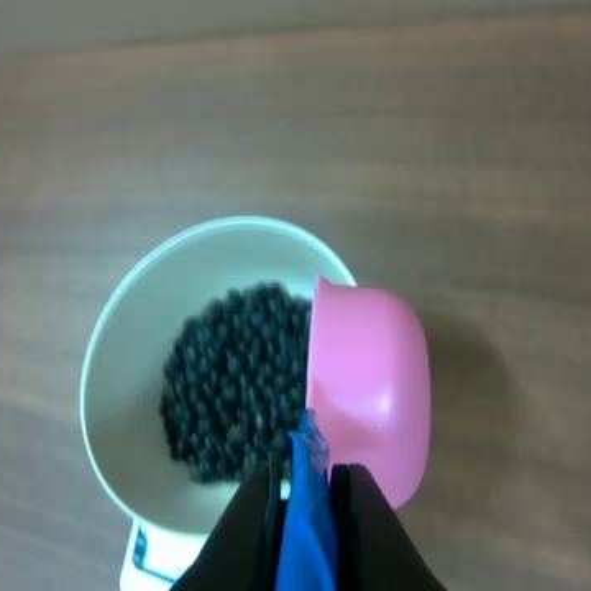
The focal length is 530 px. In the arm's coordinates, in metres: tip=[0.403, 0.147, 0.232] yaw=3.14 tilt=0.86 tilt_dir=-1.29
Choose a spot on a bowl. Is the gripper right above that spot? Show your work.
Bowl: at (237, 251)
Where the gripper would land: (442, 505)
Gap right in the image ~ -0.102 m
Gap up in the image ~ 0.141 m
Image right, in the arm's axes = (cos(yaw), sin(yaw)) = (cos(3.14), sin(3.14)) = (-1.000, 0.002)
Image up, in the arm's axes = (-sin(yaw), cos(yaw)) = (-0.002, -1.000)
Move = gap right * image right + gap up * image up = -0.102 * (-1.000, 0.002) + 0.141 * (-0.002, -1.000) = (0.102, -0.141) m
Goal = tip + move = (0.403, 0.147) + (0.102, -0.141) = (0.505, 0.006) m
Distance to move = sqrt(0.102**2 + (-0.141)**2) = 0.174 m
Lined up (within 0.02 m)? 0.174 >= 0.02, so no
